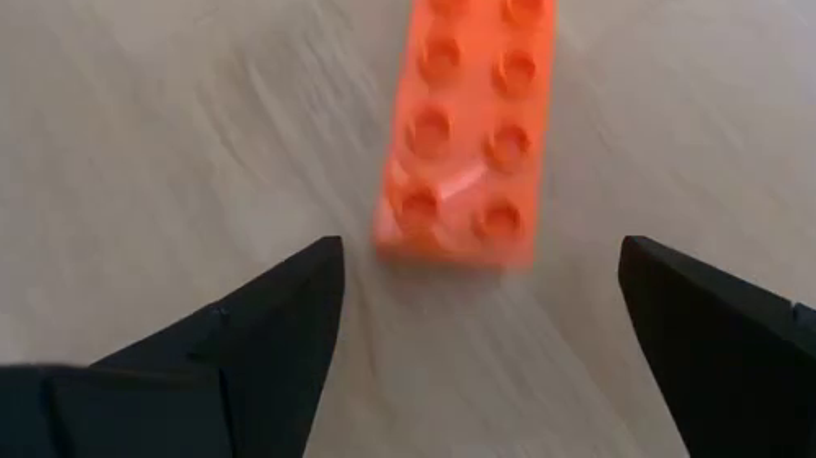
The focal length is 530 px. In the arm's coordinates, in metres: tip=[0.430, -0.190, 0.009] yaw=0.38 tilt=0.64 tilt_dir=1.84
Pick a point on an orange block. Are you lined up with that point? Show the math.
Orange block: at (455, 215)
Going straight down, the gripper lands at: (482, 255)
Gap right in the picture: about -0.007 m
Gap up in the picture: about 0.007 m
Picture right, in the arm's axes = (cos(yaw), sin(yaw)) = (cos(0.38), sin(0.38)) = (0.929, 0.371)
Picture up, in the arm's axes = (-sin(yaw), cos(yaw)) = (-0.371, 0.929)
Move = gap right * picture right + gap up * picture up = -0.007 * (0.929, 0.371) + 0.007 * (-0.371, 0.929) = (-0.009, 0.004) m
New position = tip + move = (0.430, -0.190) + (-0.009, 0.004) = (0.421, -0.186) m
Length of the move = sqrt((-0.009)^2 + 0.004^2) = 0.010 m
Lined up (within 0.02 m)? 0.010 < 0.02, so yes
